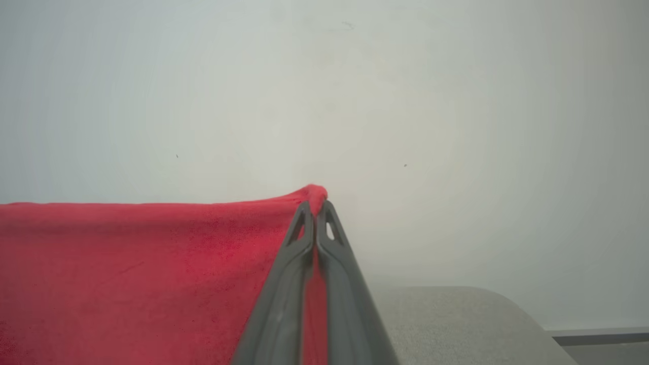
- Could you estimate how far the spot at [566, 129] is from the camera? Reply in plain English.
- It's 41.9 centimetres away.
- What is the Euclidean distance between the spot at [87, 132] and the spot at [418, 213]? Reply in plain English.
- About 72.7 centimetres, straight-line.
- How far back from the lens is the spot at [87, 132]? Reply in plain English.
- Estimated at 52.1 centimetres.
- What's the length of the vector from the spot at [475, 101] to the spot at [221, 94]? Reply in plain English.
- About 46.7 centimetres.
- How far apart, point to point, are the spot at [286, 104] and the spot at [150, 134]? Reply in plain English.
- I get 29.9 centimetres.
